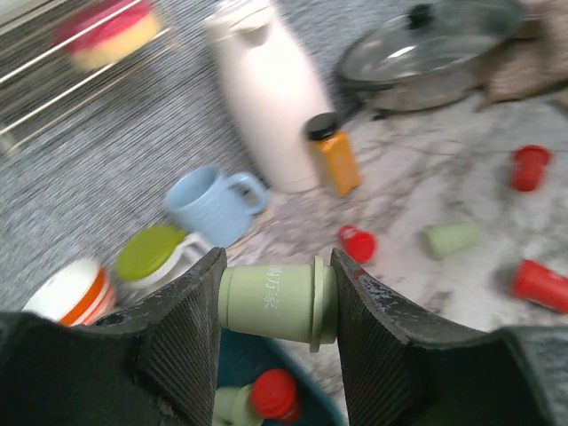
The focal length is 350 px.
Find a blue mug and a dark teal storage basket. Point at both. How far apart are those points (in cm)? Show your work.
Blue mug: at (206, 204), depth ~ 43.9 cm
Dark teal storage basket: at (247, 355), depth ~ 34.7 cm
Gap in the image plane ~ 16.5 cm
Depth gap = 43.9 - 34.7 = 9.2 cm
Total distance = sqrt(gap in the image plane**2 + depth gap**2) = sqrt(16.5**2 + 9.2**2) = 18.9 cm
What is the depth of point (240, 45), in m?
0.39
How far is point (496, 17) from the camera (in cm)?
53.9
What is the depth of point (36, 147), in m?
0.42
